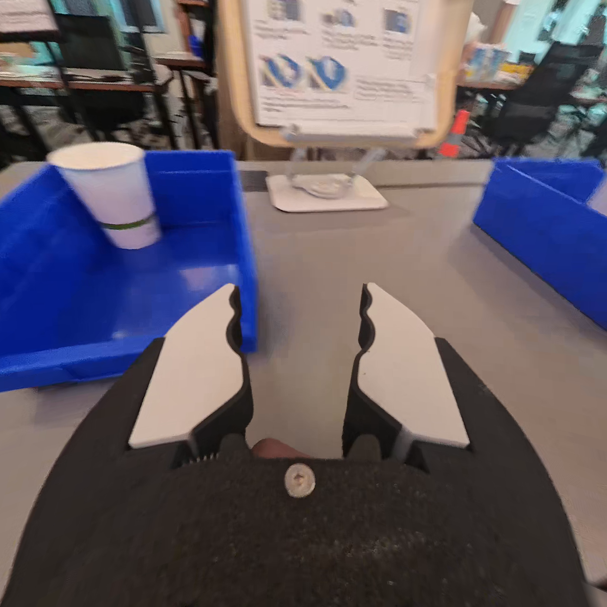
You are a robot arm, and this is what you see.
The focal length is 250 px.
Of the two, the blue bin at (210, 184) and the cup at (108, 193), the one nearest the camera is the cup.
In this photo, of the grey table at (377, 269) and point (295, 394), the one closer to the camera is point (295, 394).
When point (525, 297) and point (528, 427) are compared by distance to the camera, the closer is point (528, 427).
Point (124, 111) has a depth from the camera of 202.4 centimeters.
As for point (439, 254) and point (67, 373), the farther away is point (439, 254).
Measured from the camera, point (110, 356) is 18.8 centimeters away.
